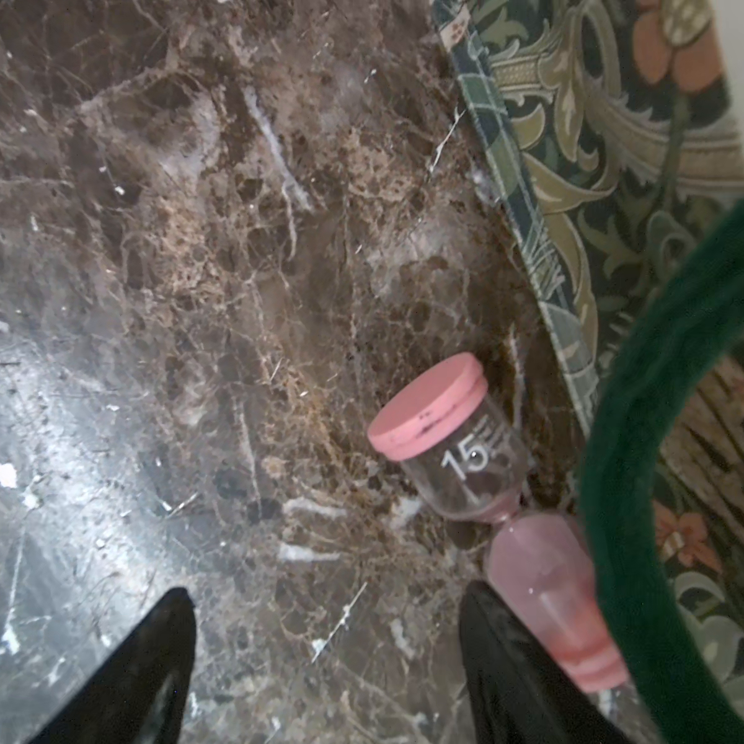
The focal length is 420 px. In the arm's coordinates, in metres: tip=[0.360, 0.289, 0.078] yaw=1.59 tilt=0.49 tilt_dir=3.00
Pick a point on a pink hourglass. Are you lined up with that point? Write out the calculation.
Pink hourglass: pixel (441, 429)
Going straight down, the gripper lands at: (314, 516)
Gap right in the picture ≈ 0.035 m
Gap up in the picture ≈ 0.035 m
Picture right, in the arm's axes = (cos(yaw), sin(yaw)) = (cos(1.59), sin(1.59)) = (-0.019, 1.000)
Picture up, in the arm's axes = (-sin(yaw), cos(yaw)) = (-1.000, -0.019)
Move = gap right × picture right + gap up × picture up = 0.035 × (-0.019, 1.000) + 0.035 × (-1.000, -0.019) = (-0.036, 0.034) m
Goal = tip + move = (0.360, 0.289) + (-0.036, 0.034) = (0.324, 0.323) m
Length of the move = √((-0.036)² + 0.034²) = 0.050 m
Lined up (within 0.02 m)? 0.050 ≥ 0.02, so no
